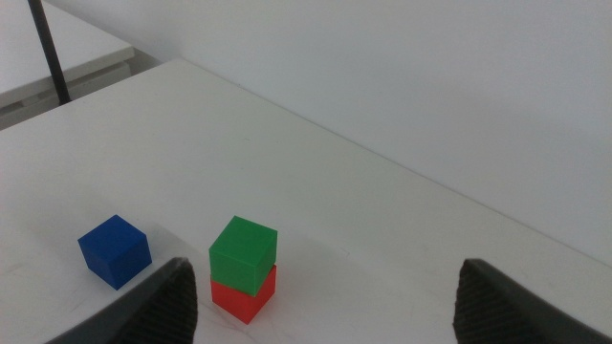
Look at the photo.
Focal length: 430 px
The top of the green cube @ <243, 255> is 9.8 centimetres above the tabletop.
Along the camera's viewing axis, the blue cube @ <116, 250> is 46.2 centimetres out.
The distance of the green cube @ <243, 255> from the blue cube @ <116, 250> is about 14.9 centimetres.
